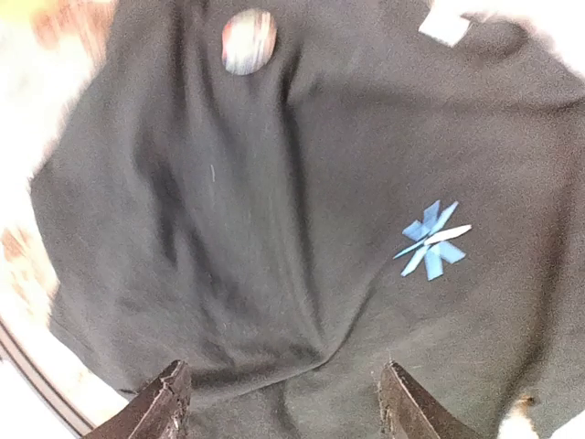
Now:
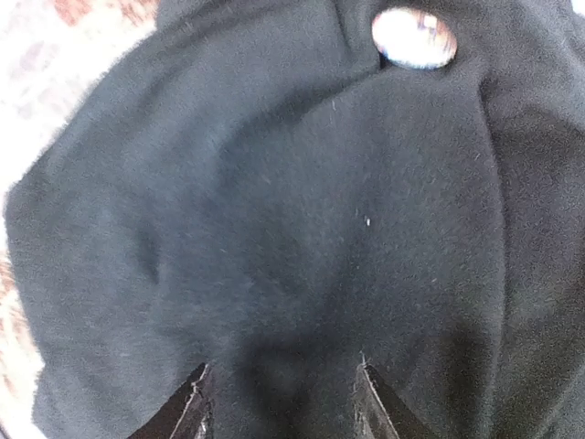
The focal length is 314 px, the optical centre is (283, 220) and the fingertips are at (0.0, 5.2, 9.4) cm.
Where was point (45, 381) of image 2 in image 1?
[59, 295]
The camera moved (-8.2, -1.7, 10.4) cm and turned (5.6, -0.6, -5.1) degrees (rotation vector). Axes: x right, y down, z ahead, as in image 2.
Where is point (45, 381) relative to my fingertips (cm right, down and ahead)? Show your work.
Same point in image 1: (59, 295)
Lens distortion: too large to triangulate
Depth by eye ~ 12.6 cm
Right of the camera ~ -13.6 cm
Down from the camera ~ 9.2 cm
Offset = (right, down, depth) - fingertips = (-13.6, 9.2, 12.6) - (0.0, 5.2, 9.4) = (-13.6, 4.0, 3.2) cm
Would closing now pinch that exact spot? no
